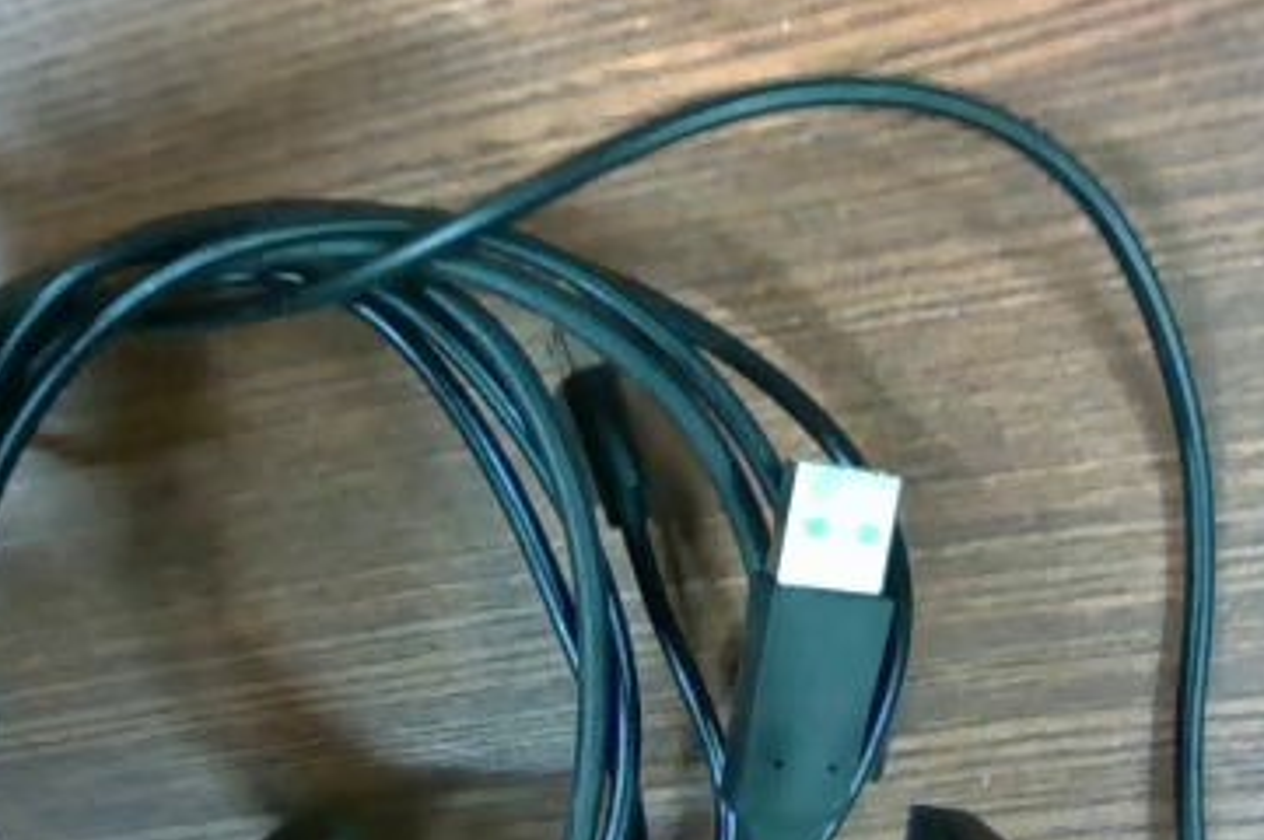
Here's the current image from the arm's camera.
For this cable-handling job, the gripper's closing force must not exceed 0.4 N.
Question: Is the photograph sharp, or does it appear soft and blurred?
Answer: The photograph appears soft and somewhat blurred, with little fine detail.

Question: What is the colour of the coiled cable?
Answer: Black or very dark

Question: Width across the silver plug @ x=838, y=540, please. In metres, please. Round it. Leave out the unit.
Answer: 0.01

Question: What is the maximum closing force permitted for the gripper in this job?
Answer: The maximum permitted closing force is 0.4 N.

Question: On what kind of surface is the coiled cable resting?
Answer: The coiled cable is resting on a brown surface with a wood-grain appearance.

